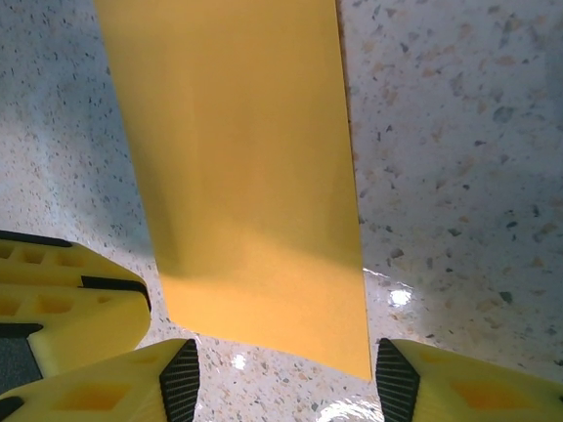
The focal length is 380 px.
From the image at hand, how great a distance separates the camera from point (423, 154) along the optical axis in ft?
0.288

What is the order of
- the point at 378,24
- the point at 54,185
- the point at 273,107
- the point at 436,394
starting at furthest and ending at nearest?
the point at 54,185 > the point at 273,107 > the point at 378,24 > the point at 436,394

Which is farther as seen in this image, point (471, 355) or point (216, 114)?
point (216, 114)

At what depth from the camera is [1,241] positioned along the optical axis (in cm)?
13.4

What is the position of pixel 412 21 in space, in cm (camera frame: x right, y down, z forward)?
(2.8, -4.1, 8.2)

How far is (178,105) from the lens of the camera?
0.136 meters

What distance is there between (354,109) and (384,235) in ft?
0.108

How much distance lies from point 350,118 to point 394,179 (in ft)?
0.062

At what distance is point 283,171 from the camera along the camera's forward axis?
0.375 feet

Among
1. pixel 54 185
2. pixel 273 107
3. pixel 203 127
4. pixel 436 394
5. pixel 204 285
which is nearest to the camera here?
pixel 436 394

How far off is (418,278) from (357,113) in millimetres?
44

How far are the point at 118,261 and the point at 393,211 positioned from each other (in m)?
0.154

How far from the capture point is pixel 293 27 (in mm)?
99

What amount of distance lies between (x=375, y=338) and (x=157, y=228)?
0.103m

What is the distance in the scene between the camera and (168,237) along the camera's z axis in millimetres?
163

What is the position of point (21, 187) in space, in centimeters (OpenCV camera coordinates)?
(-17.9, -1.6, 26.1)

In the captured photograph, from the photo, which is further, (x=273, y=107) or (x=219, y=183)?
(x=219, y=183)

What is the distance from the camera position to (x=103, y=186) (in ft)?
0.613

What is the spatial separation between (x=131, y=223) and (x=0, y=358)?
0.296 feet

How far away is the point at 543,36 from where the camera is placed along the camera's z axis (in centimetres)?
6.9

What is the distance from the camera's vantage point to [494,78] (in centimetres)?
7.5

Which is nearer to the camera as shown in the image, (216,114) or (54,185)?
(216,114)

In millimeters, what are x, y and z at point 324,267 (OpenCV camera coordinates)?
(13, 17, 115)
